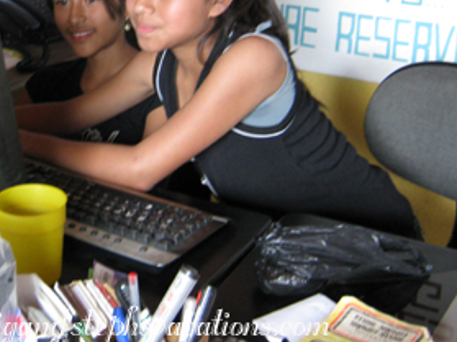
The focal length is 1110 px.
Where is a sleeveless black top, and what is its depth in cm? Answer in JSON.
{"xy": [292, 162], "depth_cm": 175.4}
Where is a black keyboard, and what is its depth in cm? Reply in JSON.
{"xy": [126, 218], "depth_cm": 146.0}
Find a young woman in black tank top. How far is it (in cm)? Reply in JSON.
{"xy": [217, 85], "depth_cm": 166.6}
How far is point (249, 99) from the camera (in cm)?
169.2
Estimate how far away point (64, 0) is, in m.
2.150
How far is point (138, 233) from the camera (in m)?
1.419
